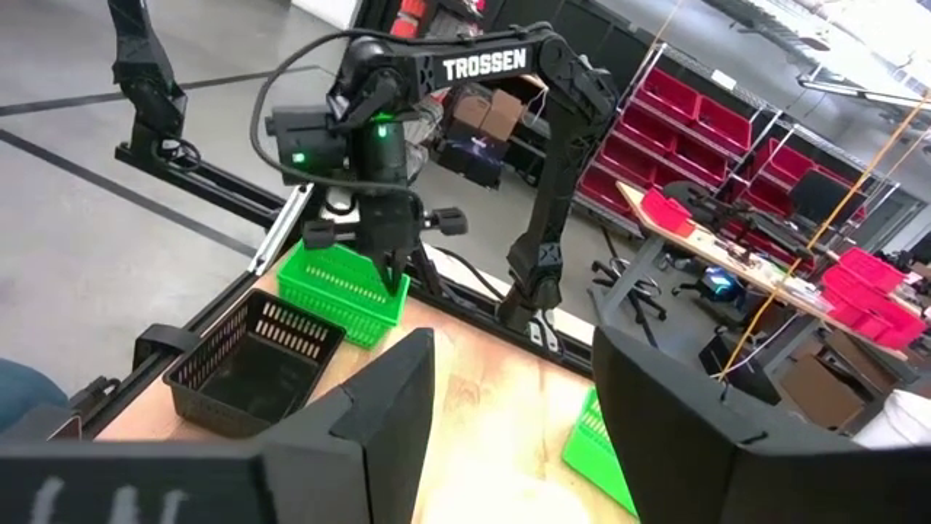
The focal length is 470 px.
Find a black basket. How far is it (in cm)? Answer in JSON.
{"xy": [243, 380], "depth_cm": 46.2}
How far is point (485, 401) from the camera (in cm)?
60.2
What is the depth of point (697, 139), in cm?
388.1
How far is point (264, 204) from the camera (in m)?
0.71
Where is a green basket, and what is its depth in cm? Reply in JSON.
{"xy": [330, 264], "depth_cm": 61.5}
